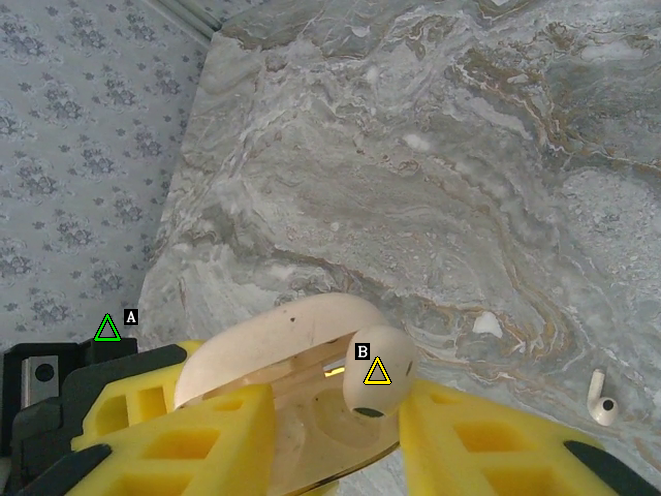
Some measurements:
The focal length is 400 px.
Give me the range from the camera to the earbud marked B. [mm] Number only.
77
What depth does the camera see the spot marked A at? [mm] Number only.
629
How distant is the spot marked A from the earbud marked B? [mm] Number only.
668
